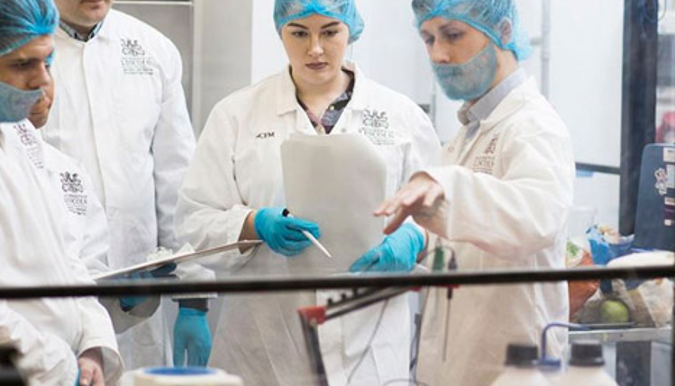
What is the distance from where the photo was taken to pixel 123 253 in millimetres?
3049

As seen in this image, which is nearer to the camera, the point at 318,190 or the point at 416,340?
the point at 416,340

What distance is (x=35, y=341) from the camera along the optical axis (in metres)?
1.92

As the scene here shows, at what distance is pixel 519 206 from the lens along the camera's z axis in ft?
6.98

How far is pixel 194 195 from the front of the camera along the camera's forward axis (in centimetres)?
283

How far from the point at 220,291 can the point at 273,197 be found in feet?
4.37

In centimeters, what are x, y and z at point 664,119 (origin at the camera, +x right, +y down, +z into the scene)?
(65, -15, 265)

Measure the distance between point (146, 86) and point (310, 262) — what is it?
0.76 metres

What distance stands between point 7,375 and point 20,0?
1.06 metres

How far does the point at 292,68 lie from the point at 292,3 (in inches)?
5.5

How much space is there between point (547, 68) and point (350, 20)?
38.1 inches

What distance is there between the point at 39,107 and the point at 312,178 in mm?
581

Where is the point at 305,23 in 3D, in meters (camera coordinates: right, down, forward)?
(-0.07, -0.37, 2.89)

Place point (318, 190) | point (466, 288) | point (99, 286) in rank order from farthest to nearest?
1. point (318, 190)
2. point (466, 288)
3. point (99, 286)

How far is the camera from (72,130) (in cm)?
304

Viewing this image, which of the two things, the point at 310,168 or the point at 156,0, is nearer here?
the point at 310,168

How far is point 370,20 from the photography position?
3.85 meters

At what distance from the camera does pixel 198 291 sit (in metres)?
1.45

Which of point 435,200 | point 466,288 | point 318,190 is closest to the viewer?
point 466,288

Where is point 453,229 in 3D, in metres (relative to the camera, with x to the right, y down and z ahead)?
(0.18, 0.06, 2.09)

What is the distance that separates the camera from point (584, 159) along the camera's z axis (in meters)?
3.45

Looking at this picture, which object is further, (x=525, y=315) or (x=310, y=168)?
(x=310, y=168)

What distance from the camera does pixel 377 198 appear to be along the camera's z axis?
8.31ft
